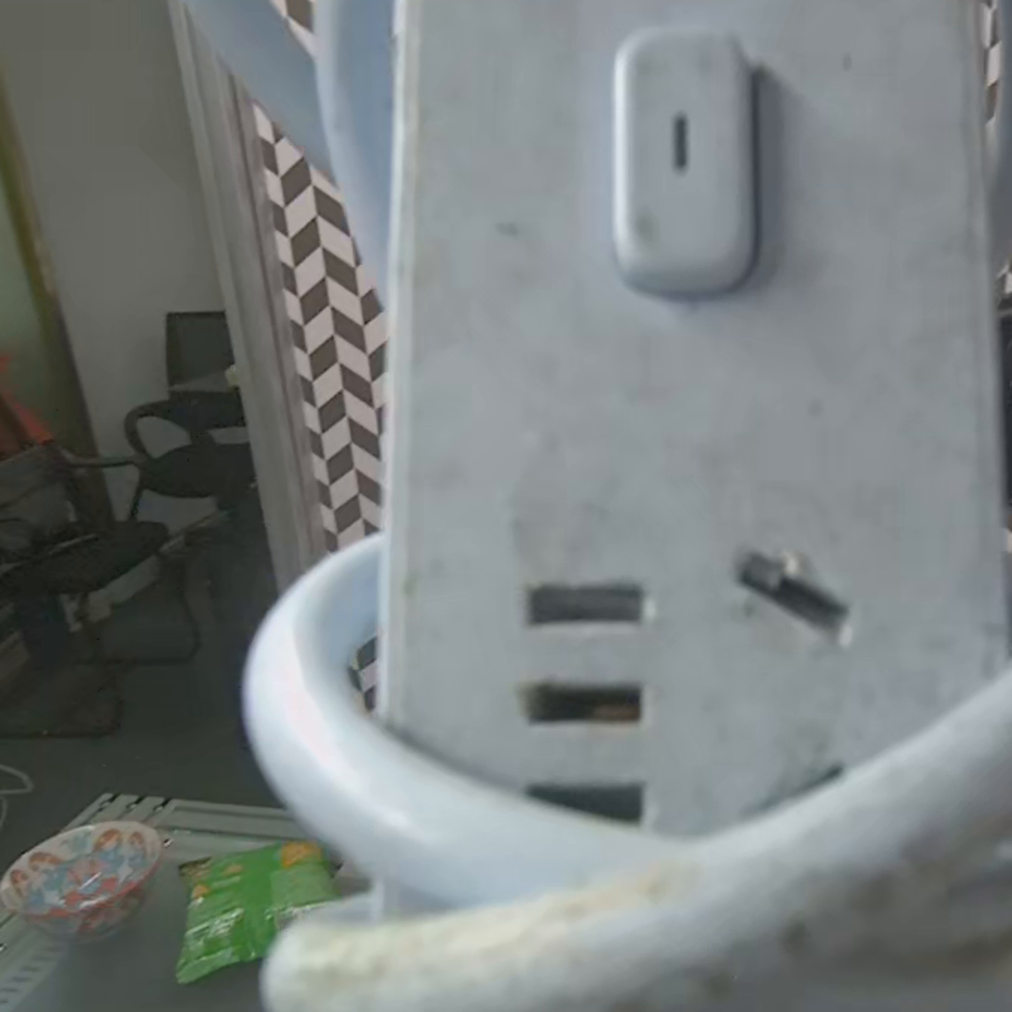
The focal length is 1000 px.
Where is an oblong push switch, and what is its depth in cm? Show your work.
Pixel: (680, 69)
Edges: (684, 29), (684, 295)
Span in pixels = 295 - 29 = 266 px
Physical span ≈ 1.9 cm
Distance from the camera = focal length · physical span / span in pixels = 1000 · 1.9 / 266 = 7.1 cm
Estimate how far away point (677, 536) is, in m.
0.068
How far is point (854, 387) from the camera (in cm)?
7.0
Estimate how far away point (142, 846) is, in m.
0.871
